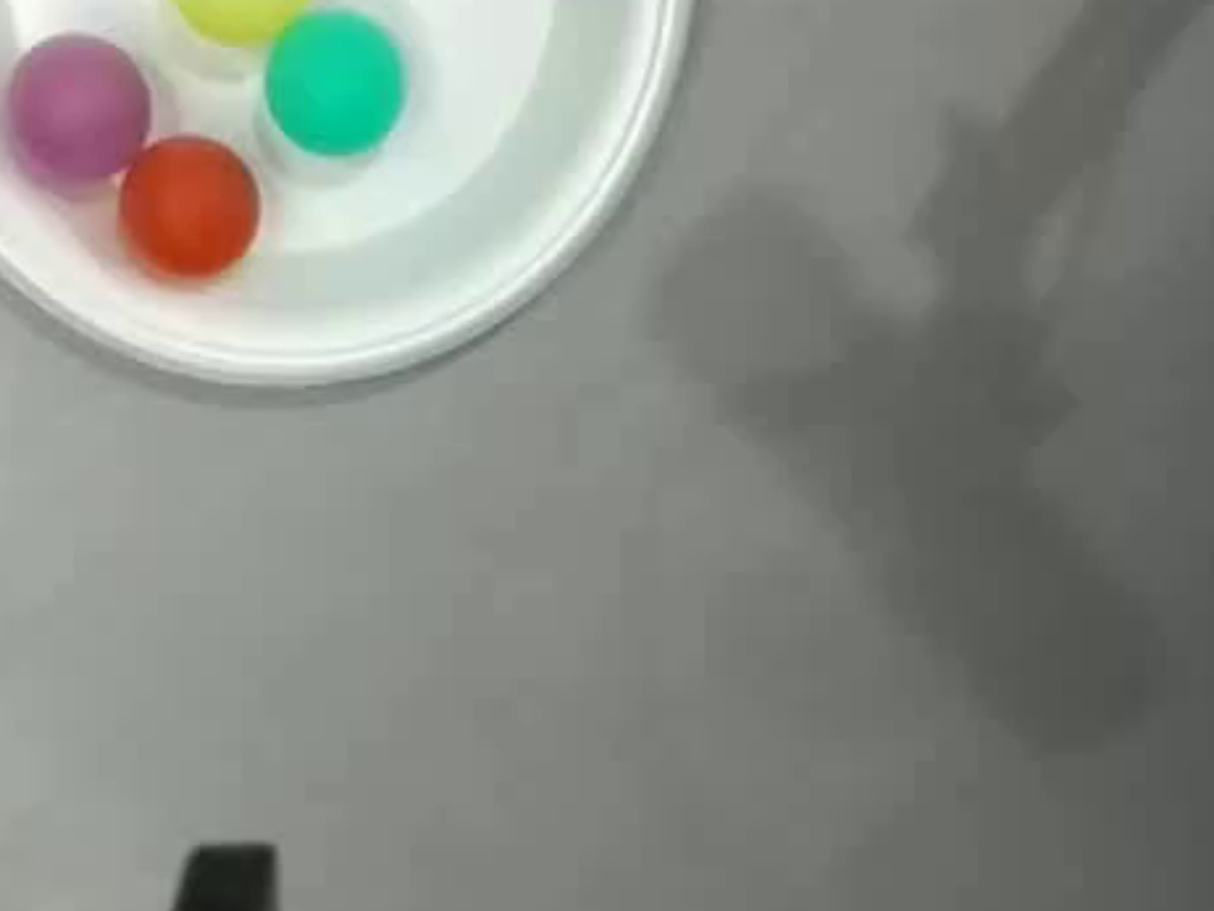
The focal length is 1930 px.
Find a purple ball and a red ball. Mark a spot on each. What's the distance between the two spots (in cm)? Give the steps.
Purple ball: pixel (77, 101), depth ≈ 50.7 cm
Red ball: pixel (193, 187), depth ≈ 51.9 cm
Gap across the image ≈ 3.5 cm
Depth gap = 51.9 − 50.7 = 1.2 cm
Distance = √(gap across the image² + depth gap²) = √(3.5² + 1.2²) = 3.7 cm
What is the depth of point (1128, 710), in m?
0.673
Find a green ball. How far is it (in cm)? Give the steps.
Location: (335, 56)
Edge pixels: (335, 11), (335, 156)
Apparent size = 156 − 11 = 145 px
True size ≈ 3.8 cm
Distance = focal length × true size ÷ apparent size = 1930 × 3.8 ÷ 145 = 50.6 cm
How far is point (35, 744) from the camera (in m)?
0.621
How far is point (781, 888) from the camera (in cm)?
68.3
